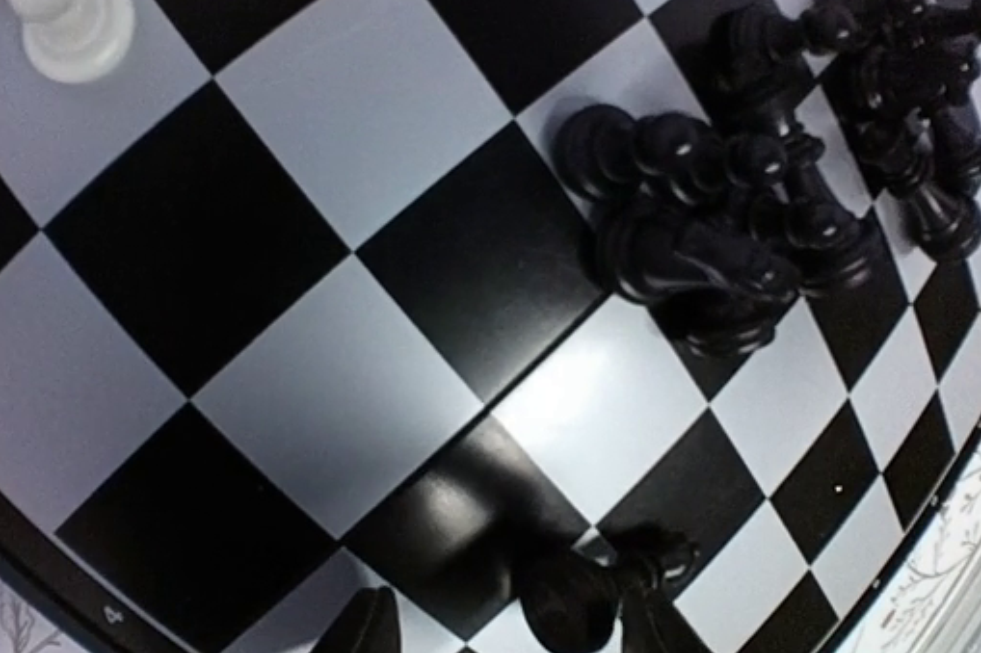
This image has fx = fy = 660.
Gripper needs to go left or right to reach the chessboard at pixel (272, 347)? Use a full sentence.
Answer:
The chessboard at pixel (272, 347) is positioned to the gripper's left.
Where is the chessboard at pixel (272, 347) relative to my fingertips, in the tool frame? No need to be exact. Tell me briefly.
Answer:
Go 33 mm left, 42 mm up and 13 mm forward.
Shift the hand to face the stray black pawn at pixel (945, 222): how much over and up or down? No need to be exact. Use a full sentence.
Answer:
The horizontal and vertical correction to target the stray black pawn at pixel (945, 222) is 100 mm right and 45 mm up.
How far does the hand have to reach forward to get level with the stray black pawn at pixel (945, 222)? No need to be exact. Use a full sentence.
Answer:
The stray black pawn at pixel (945, 222) lies ahead of the gripper tips, along the gripper axis, by 60 mm.
